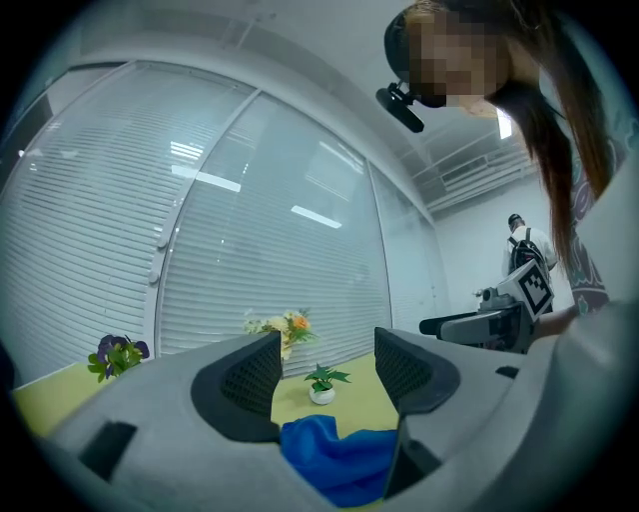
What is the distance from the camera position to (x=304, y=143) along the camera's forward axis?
2.615ft

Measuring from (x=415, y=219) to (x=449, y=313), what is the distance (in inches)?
65.55

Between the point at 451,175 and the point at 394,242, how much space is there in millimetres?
2423

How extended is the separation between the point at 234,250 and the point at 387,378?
19.75 inches

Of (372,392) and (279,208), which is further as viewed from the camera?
(279,208)

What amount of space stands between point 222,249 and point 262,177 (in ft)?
1.14

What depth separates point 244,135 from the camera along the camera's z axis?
54.7 centimetres

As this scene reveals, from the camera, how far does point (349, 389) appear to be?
340mm

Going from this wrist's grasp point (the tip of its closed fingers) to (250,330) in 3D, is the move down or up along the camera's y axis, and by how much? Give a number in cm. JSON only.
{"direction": "down", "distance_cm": 15.5}

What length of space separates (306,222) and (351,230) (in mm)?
301

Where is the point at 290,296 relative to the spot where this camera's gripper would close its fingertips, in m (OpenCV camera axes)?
(-0.134, 0.090, 0.410)

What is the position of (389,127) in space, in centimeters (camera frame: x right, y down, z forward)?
(97.7, -195.2, 176.9)

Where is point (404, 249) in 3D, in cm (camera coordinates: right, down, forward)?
(71.0, -6.0, 125.7)

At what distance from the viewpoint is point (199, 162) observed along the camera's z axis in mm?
402

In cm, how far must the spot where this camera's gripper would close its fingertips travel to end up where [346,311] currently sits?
59.5

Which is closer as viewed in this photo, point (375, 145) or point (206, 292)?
point (206, 292)

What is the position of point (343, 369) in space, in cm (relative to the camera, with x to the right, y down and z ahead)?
(6.9, 41.9, 47.9)

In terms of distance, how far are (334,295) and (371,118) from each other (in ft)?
8.17

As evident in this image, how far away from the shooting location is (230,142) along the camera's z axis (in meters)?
0.50

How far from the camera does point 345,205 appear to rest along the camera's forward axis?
86.9 centimetres

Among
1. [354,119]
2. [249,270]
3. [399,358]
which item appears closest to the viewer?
[399,358]

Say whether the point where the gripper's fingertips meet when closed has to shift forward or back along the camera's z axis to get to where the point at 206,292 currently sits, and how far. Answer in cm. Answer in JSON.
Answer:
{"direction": "forward", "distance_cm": 24.7}

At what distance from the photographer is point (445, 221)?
2517 mm

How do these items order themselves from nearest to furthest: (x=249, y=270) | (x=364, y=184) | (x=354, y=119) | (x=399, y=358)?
(x=399, y=358) → (x=249, y=270) → (x=364, y=184) → (x=354, y=119)

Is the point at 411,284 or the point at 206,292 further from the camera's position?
the point at 411,284

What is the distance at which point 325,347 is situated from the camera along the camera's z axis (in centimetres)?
54.4

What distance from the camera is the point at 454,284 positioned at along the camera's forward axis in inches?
83.65
